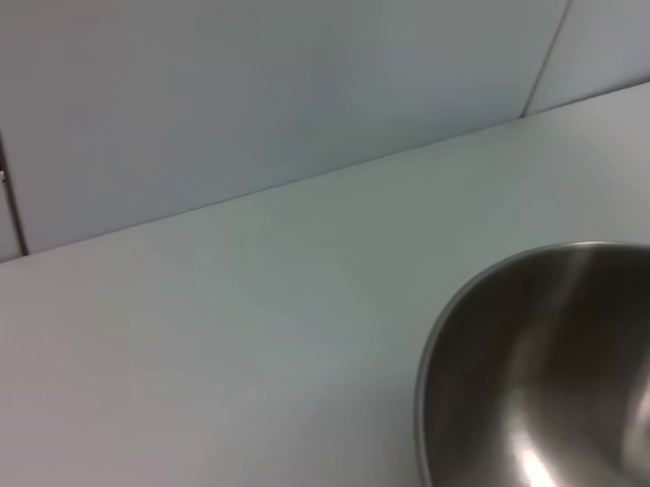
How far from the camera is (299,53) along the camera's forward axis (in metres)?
0.34

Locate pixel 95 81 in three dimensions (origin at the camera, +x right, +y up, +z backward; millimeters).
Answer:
(-104, 77, -292)

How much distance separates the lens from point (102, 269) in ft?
1.10

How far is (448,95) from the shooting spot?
1.460 feet

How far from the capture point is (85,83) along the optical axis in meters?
0.29

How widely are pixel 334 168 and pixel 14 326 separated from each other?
22.2cm

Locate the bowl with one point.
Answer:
(538, 366)

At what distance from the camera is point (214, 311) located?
0.32 metres

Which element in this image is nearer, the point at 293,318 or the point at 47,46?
the point at 47,46

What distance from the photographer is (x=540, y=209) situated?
42.8cm

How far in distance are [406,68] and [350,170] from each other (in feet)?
0.25

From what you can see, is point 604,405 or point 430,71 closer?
point 604,405

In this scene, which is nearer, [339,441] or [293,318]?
[339,441]

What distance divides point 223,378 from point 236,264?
0.254 ft

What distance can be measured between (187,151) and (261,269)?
7.8cm

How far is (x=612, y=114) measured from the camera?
0.55 metres

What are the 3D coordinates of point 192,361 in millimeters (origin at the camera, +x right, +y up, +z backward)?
(-61, -56, -299)

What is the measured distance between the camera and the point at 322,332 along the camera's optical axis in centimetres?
32.3
